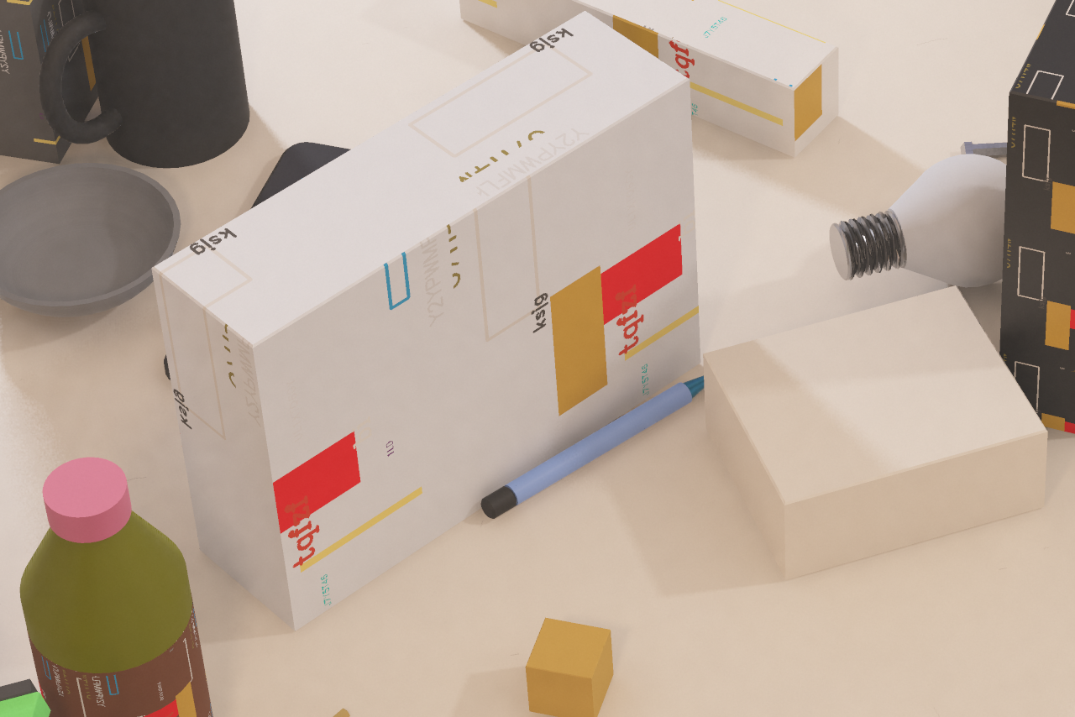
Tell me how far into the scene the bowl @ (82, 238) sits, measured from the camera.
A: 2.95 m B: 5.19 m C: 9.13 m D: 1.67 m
D
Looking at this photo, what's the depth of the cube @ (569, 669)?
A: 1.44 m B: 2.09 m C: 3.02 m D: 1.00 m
A
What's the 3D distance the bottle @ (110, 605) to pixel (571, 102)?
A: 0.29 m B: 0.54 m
A
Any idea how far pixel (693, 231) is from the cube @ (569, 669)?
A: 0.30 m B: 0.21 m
B
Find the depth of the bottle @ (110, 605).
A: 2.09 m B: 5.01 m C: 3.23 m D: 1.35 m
D
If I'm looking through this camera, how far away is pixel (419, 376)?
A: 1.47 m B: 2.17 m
A
